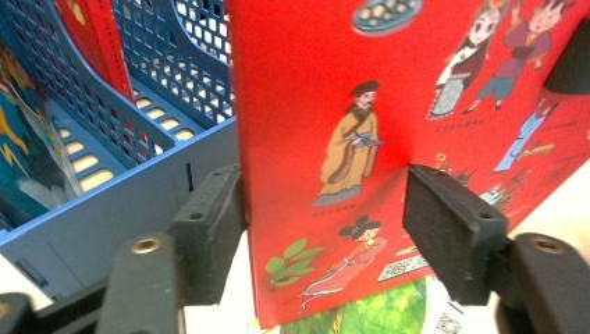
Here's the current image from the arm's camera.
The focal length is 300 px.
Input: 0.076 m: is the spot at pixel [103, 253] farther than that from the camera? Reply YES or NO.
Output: YES.
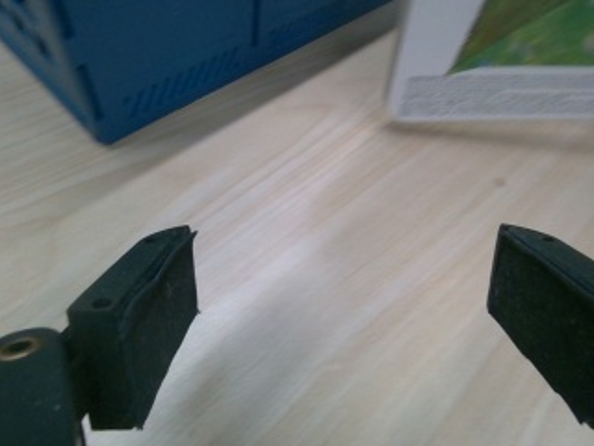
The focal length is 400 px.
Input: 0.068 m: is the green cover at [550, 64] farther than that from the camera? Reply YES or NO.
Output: YES.
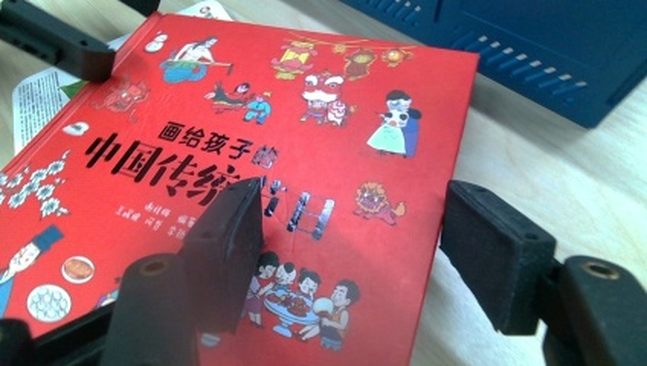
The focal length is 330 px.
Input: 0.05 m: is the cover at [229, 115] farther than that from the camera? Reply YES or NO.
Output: YES.
